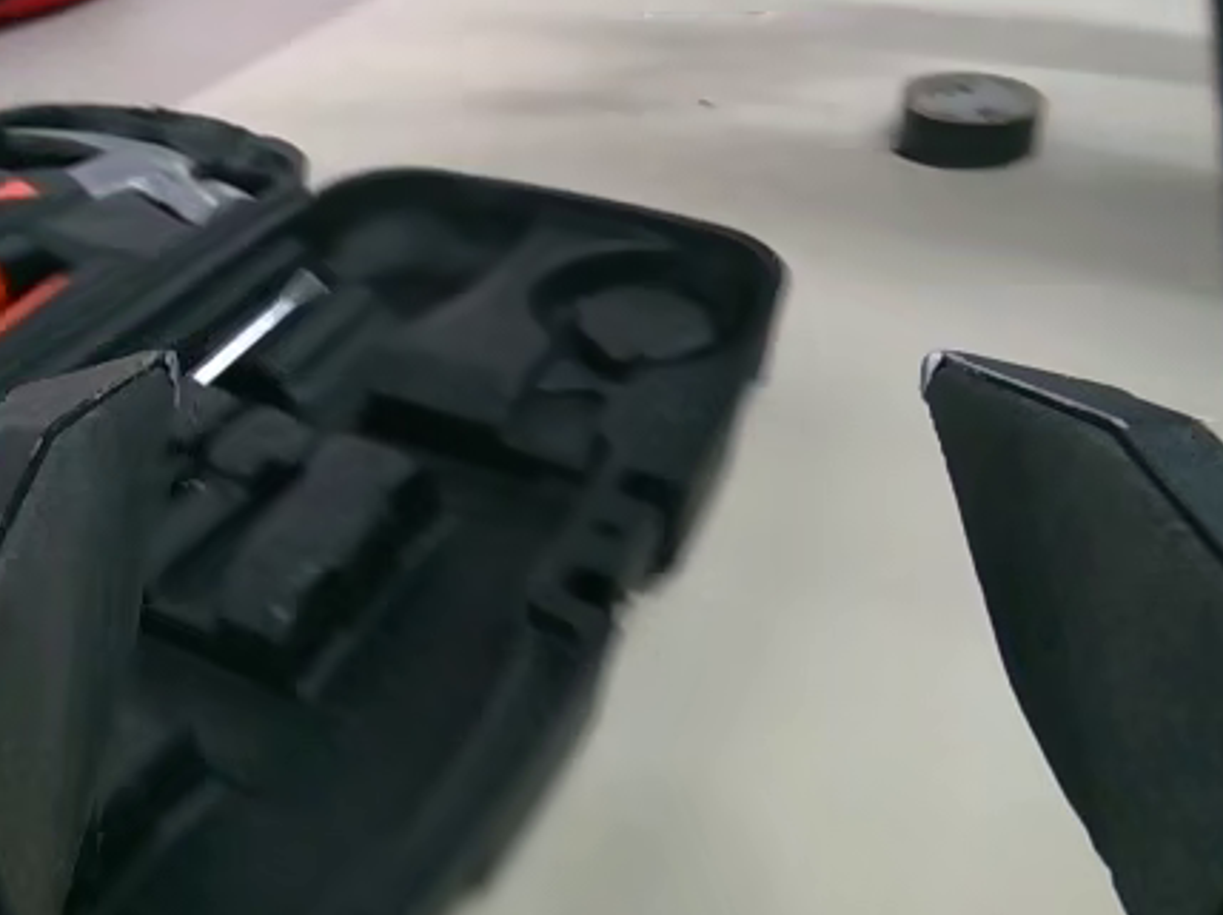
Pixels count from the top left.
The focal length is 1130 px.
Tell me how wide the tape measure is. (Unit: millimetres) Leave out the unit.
46
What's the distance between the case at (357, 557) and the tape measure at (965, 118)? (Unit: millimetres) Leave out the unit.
280
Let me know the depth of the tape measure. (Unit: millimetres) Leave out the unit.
378
